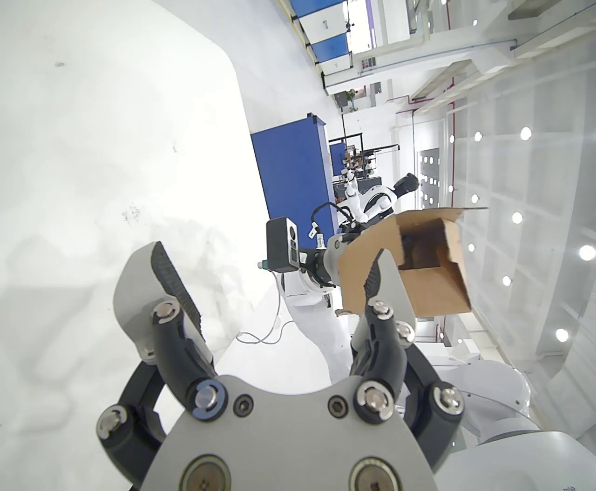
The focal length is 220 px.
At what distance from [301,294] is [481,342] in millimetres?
6922

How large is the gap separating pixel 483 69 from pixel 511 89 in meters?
0.658

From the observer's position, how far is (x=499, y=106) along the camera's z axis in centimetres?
424.4

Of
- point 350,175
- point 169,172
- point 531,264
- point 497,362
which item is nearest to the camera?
point 169,172

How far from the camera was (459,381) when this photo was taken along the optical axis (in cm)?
39.1

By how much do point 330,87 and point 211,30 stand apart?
4.996m

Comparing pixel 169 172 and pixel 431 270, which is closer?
pixel 431 270

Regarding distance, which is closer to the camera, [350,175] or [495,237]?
[350,175]

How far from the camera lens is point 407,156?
251.80 inches

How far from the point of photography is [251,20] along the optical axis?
2.442m

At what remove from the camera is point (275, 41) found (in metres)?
3.127

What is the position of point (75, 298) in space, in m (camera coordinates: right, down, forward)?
(-0.212, 0.047, 0.207)

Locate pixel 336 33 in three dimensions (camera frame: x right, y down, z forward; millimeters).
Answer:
(950, -4515, 4343)

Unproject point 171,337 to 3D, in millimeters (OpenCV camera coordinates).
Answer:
(-40, 29, 74)

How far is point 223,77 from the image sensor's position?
1.613 ft

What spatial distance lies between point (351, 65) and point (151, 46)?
684.1 cm

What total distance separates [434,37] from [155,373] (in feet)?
22.425

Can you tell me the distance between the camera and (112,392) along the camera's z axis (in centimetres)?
22.9

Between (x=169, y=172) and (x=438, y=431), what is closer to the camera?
(x=438, y=431)

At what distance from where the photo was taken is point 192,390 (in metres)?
0.063

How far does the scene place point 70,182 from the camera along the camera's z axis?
21.1cm

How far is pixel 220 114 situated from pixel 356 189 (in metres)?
1.957

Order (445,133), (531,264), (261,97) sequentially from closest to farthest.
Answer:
1. (261,97)
2. (531,264)
3. (445,133)
